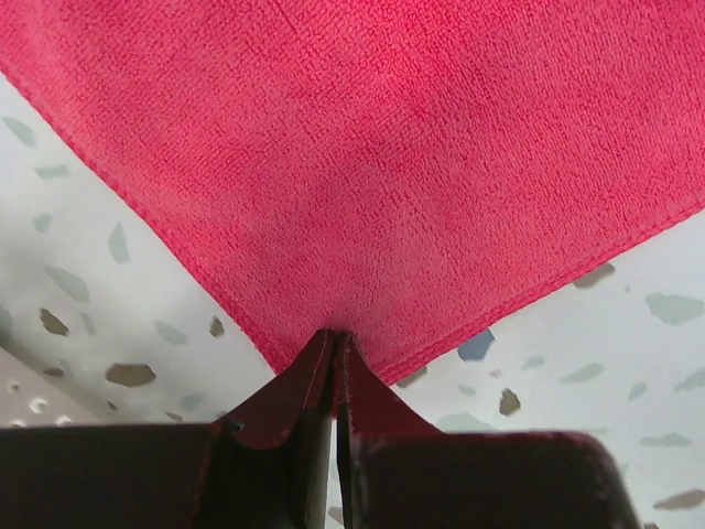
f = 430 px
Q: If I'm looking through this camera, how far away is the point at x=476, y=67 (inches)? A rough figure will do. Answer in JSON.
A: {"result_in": 4}
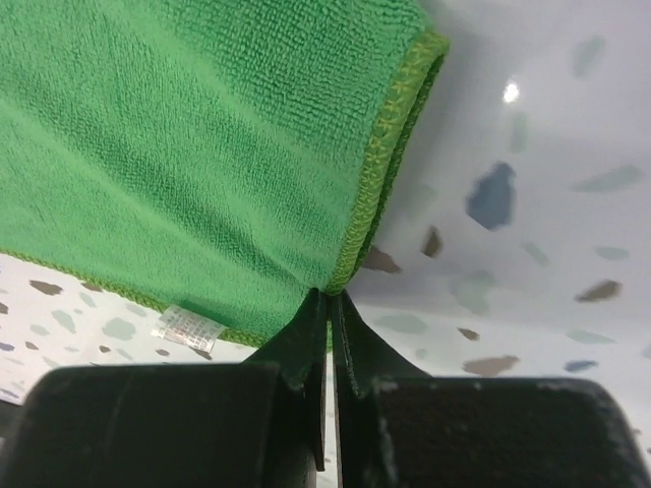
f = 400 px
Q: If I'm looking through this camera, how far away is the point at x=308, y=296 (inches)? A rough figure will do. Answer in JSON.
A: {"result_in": 5}
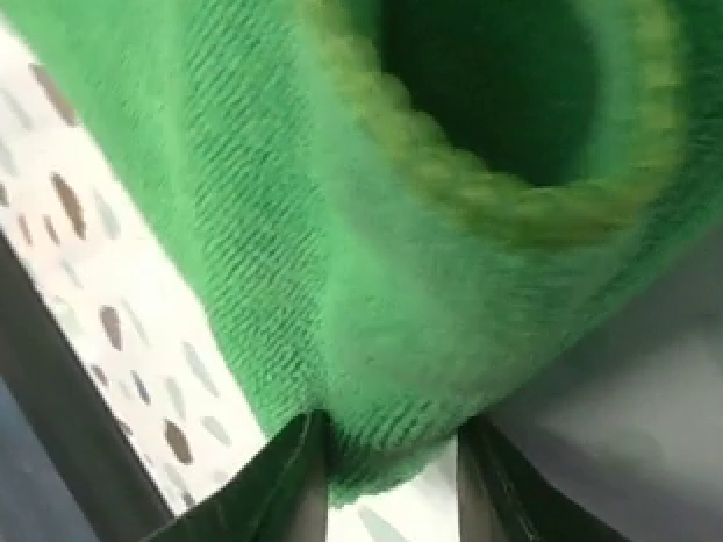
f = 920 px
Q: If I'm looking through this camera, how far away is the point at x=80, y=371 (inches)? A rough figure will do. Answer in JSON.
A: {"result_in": 13}
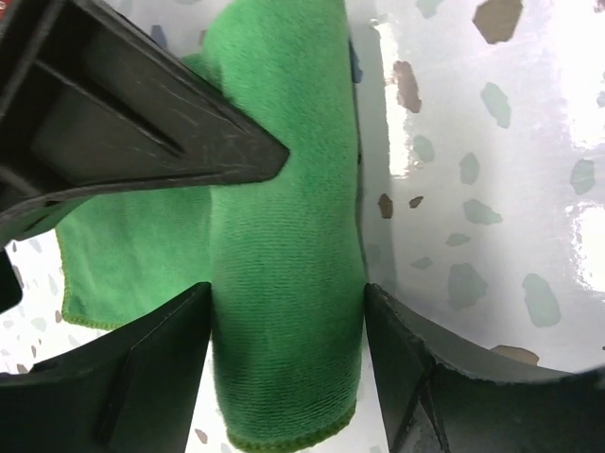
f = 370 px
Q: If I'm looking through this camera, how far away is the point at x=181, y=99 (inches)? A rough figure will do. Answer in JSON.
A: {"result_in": 5}
